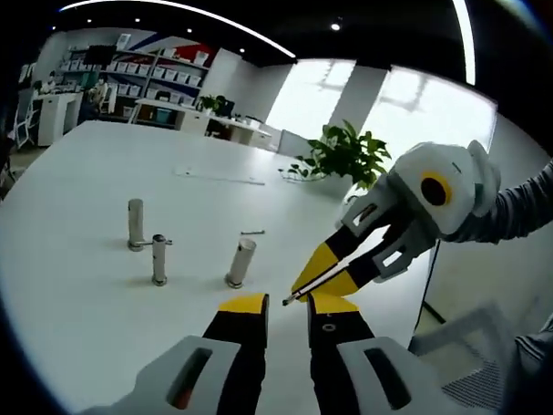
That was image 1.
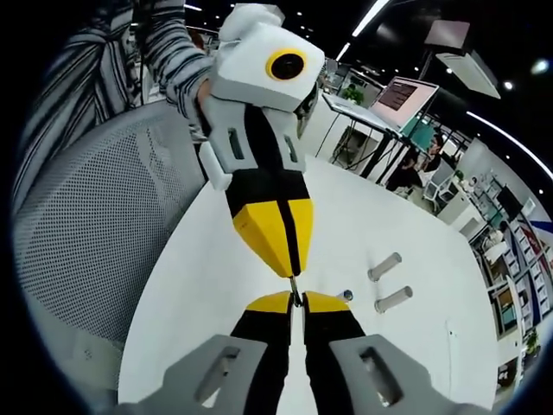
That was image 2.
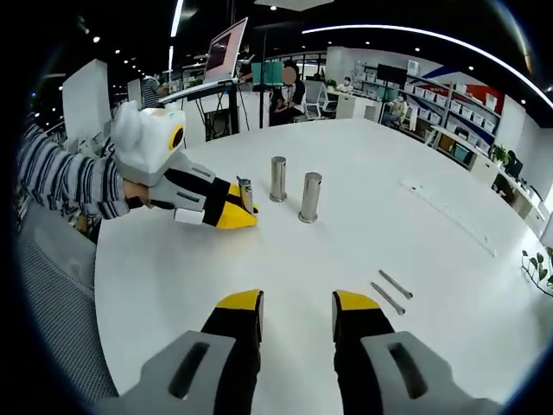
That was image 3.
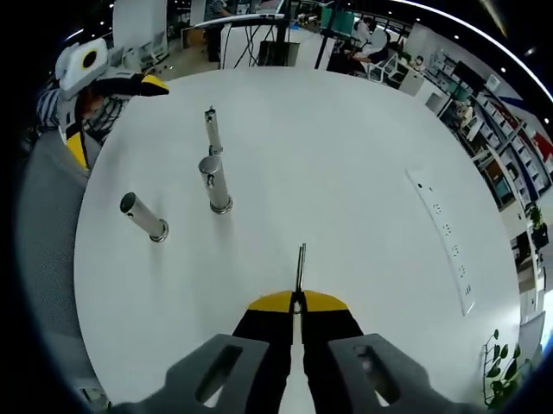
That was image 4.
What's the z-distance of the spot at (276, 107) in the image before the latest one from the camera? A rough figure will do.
roughly 2002 millimetres

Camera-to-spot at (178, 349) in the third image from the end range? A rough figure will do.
roughly 124 millimetres

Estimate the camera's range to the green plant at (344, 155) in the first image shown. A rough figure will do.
roughly 808 millimetres

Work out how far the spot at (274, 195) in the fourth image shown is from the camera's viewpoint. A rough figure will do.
roughly 215 millimetres

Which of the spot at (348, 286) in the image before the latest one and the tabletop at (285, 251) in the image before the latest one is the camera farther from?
the tabletop at (285, 251) in the image before the latest one

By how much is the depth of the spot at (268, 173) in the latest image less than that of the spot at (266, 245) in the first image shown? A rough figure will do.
105 millimetres

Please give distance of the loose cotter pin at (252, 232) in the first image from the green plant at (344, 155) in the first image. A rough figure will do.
roughly 639 millimetres

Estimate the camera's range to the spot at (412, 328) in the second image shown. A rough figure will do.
roughly 220 millimetres

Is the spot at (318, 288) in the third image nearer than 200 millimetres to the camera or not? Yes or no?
yes

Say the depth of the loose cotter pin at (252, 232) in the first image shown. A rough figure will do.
roughly 349 millimetres

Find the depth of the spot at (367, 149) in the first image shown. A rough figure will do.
roughly 791 millimetres

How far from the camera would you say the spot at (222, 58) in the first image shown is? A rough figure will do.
roughly 4031 millimetres

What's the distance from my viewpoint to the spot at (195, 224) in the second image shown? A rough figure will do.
roughly 240 millimetres

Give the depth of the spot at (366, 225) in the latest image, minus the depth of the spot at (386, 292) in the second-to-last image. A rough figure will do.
53 millimetres

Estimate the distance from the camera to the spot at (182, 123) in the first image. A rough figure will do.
roughly 2343 millimetres

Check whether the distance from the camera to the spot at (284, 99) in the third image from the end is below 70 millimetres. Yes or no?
no

